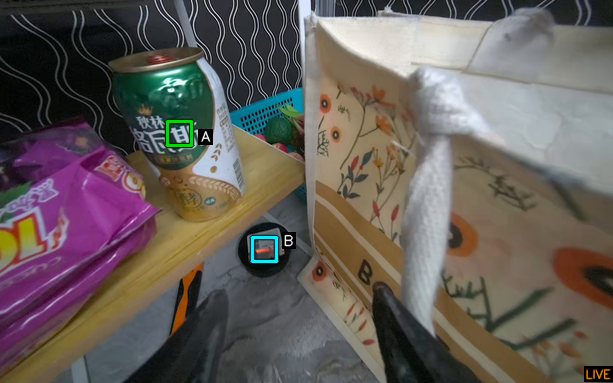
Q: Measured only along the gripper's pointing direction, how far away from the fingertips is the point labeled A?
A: That'd be 7.2 centimetres.
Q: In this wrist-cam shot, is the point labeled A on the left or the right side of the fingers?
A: My answer: left.
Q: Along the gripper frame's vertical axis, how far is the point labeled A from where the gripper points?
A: The point labeled A is 5.2 centimetres up.
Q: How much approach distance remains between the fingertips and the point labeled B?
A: About 18.8 centimetres, forward only.
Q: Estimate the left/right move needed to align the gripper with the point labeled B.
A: About 5.4 centimetres to the left, I think.
